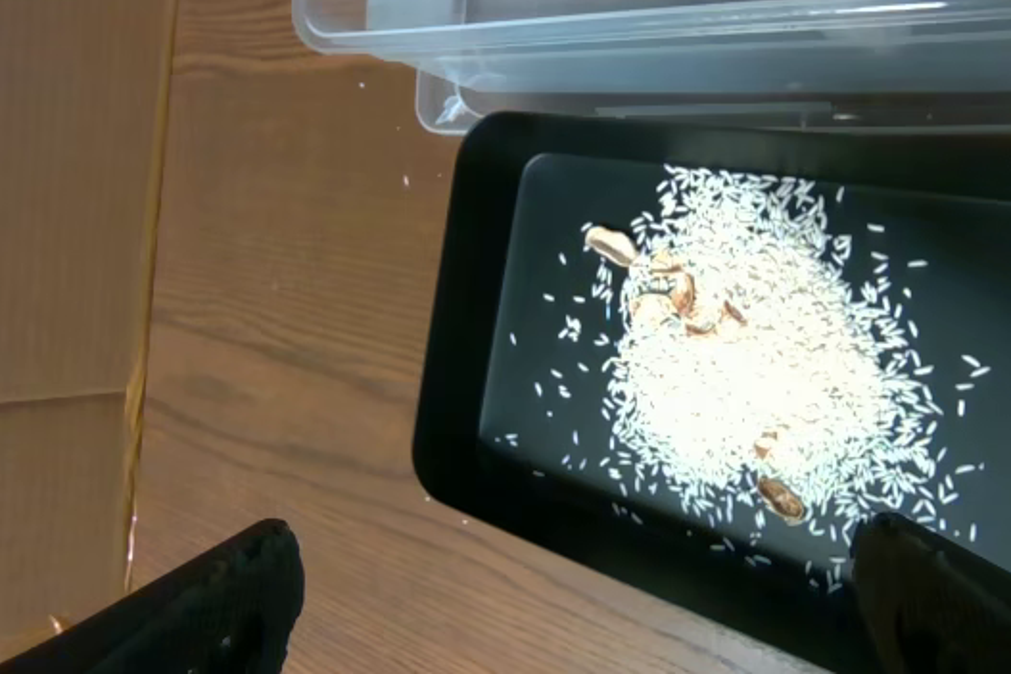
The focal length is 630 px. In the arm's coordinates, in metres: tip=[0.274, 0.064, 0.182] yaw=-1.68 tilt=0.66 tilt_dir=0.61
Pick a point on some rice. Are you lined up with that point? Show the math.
Rice: pixel (739, 367)
Going straight down, the gripper lands at: (772, 418)
Error right in the picture ≈ -0.013 m
Error up in the picture ≈ 0.022 m
Picture right, in the arm's axes = (cos(yaw), sin(yaw)) = (cos(-1.68), sin(-1.68)) = (-0.109, -0.994)
Picture up, in the arm's axes = (-sin(yaw), cos(yaw)) = (0.994, -0.109)
Move = error right × picture right + error up × picture up = -0.013 × (-0.109, -0.994) + 0.022 × (0.994, -0.109) = (0.023, 0.011) m
Goal = tip + move = (0.274, 0.064) + (0.023, 0.011) = (0.297, 0.075) m
Length of the move = √(0.023² + 0.011²) = 0.025 m
Lined up (within 0.02 m)? 0.025 ≥ 0.02, so no
